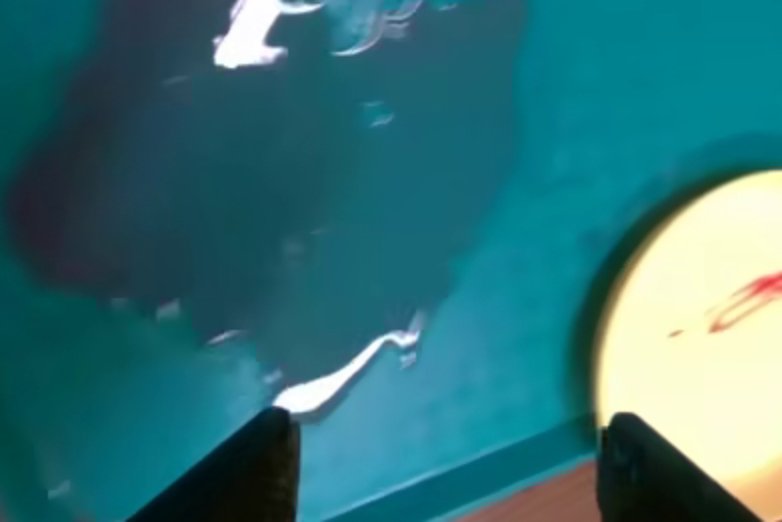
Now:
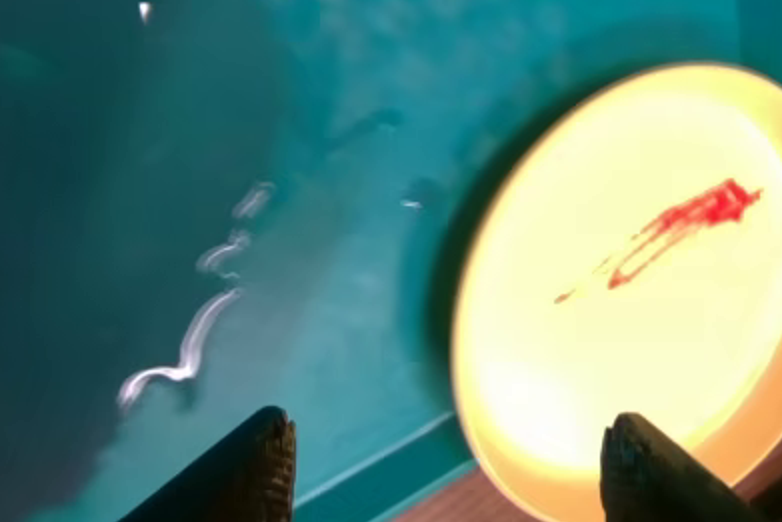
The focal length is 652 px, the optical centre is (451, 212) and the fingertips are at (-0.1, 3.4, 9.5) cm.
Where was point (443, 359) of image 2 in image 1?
[585, 367]
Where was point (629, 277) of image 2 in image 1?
[725, 326]
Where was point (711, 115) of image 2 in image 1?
out of view
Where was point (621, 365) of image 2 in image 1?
[712, 398]
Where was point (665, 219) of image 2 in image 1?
[758, 284]
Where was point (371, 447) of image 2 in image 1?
[521, 427]
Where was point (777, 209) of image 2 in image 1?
out of view
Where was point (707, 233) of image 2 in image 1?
out of view
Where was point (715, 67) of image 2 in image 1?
out of view
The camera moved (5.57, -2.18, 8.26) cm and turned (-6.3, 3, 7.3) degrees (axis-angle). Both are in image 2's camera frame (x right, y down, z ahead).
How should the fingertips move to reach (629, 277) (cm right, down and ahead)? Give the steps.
In image 1: (725, 326)
Lens distortion: small
Without the rotation = (725, 326) rotated by (6.3, -3, -7.3) degrees = (691, 219)
Parallax in x = 691 − 629 = 62 px
Pixels from centre = 691 − 451 = 240 px
Depth = (focal length × move right − pixels from centre × move ahead) / parallax = (652 × 5.57 − 240 × 8.26) / 62 = (3631.64 − 1982.4) / 62 = 1649.24 / 62 = 26.6 cm
Right of the camera = (x − centre x) × depth / focal length = (629 − 451) × 26.6 / 652 = 7.3 cm
Down from the camera = (y − centre y) × depth / focal length = (277 − 212) × 26.6 / 652 = 2.7 cm
Offset = (right, down, depth) − fingertips = (7.3, 2.7, 26.6) − (-0.1, 3.4, 9.5) = (7.4, -0.7, 17.1) cm
Between the fingers? no
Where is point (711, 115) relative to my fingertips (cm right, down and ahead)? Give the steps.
In image 1: out of view, so can't triangulate
Estimated depth ≈ 24.9 cm
Right of the camera = (x − centre x) × depth / focal length = (711 − 451) × 24.9 / 652 = 9.9 cm
Down from the camera = (y − centre y) × depth / focal length = (115 − 212) × 24.9 / 652 = -3.7 cm
Offset = (right, down, depth) − fingertips = (9.9, -3.7, 24.9) − (-0.1, 3.4, 9.5) = (10.0, -7.1, 15.4) cm
Between the fingers? no
